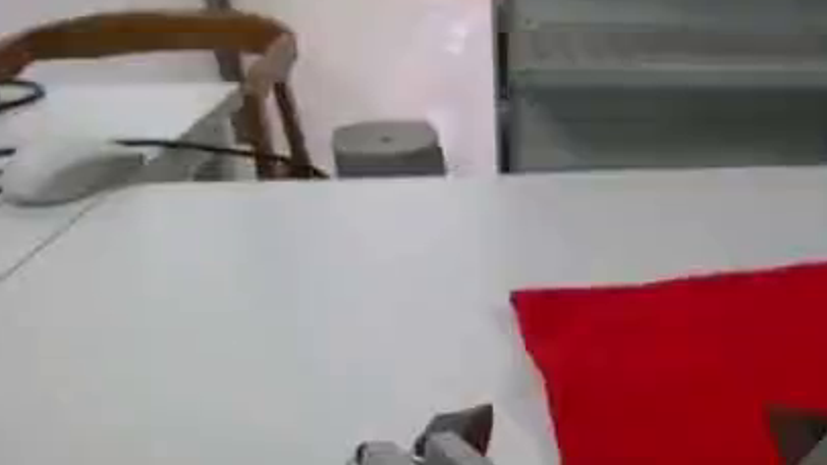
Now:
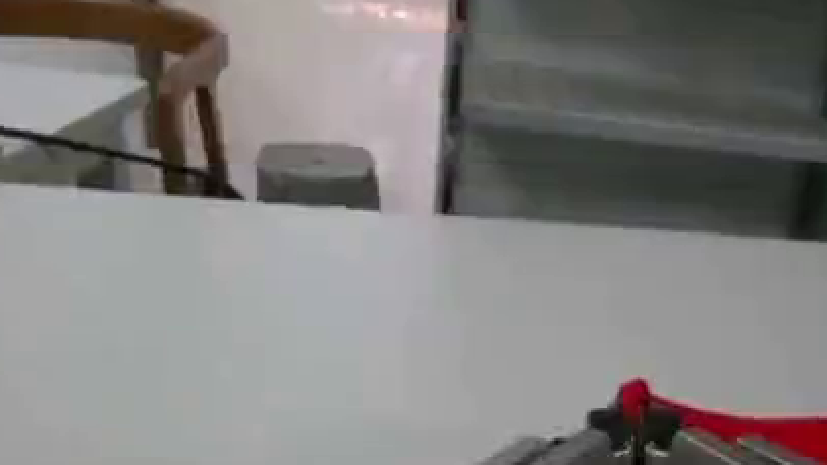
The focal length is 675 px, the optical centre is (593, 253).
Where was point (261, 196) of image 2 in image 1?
[342, 173]
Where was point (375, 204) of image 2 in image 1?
[442, 171]
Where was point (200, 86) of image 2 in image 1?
[278, 82]
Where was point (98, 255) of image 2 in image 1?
[234, 233]
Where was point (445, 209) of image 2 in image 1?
[505, 169]
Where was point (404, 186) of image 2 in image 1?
[467, 151]
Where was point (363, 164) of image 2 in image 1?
[427, 136]
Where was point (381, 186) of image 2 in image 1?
[446, 154]
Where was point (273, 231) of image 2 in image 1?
[362, 201]
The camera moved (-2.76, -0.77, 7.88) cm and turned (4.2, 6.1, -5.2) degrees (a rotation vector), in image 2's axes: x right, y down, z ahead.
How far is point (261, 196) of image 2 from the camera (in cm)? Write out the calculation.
Same point in image 1: (342, 173)
Lens distortion: small
With the camera's turn undone = (342, 173) rotated by (-4.2, -6.1, 5.2) degrees = (265, 194)
Parallax in x = 265 − 261 = 4 px, too small to triangulate
Depth ≈ 143.0 cm
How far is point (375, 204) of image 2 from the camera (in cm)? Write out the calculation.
Same point in image 1: (442, 171)
Lens distortion: small
With the camera's turn undone = (442, 171) rotated by (-4.2, -6.1, 5.2) degrees = (372, 202)
Parallax in x = 372 − 375 = -3 px, too small to triangulate
Depth ≈ 151.1 cm
